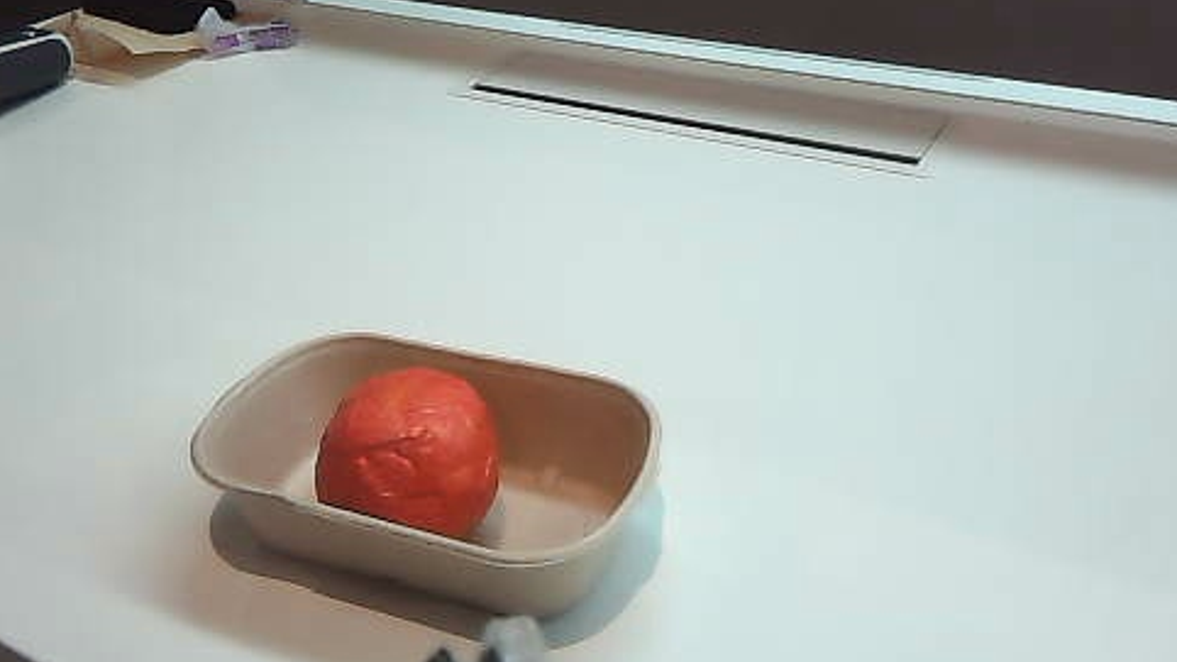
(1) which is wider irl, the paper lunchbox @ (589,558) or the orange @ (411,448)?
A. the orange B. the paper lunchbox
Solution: B
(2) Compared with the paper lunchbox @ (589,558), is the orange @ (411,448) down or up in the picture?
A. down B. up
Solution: B
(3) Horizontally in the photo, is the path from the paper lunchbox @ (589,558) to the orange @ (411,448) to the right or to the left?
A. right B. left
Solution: B
